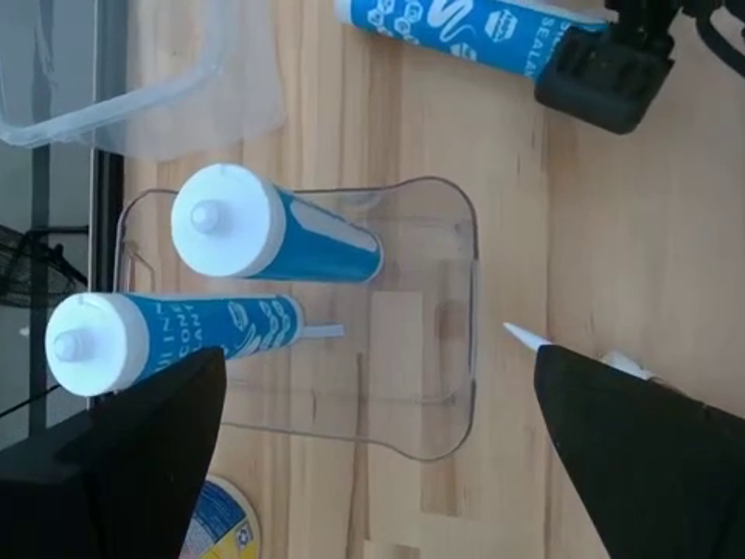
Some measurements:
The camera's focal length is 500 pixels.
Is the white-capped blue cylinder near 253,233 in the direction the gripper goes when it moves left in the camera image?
Yes.
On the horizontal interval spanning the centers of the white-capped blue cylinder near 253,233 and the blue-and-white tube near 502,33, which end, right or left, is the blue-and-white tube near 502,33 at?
Right.
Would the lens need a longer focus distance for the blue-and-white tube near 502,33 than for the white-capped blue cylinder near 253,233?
Yes.
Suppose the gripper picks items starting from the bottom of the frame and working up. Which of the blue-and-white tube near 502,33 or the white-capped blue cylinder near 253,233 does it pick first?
The white-capped blue cylinder.
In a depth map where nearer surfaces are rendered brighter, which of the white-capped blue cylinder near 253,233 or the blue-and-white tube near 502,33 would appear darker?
The blue-and-white tube.
